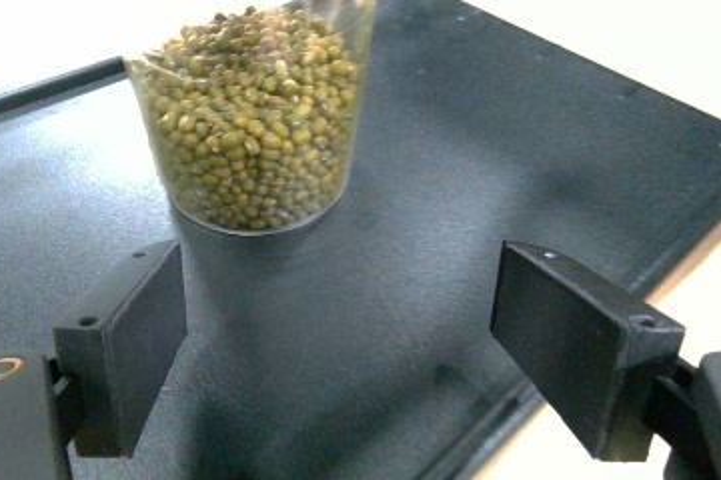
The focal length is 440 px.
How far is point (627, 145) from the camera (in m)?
0.163
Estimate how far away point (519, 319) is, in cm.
8.4
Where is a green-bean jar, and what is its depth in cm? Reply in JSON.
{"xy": [249, 85], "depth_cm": 10.1}
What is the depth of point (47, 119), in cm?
17.0
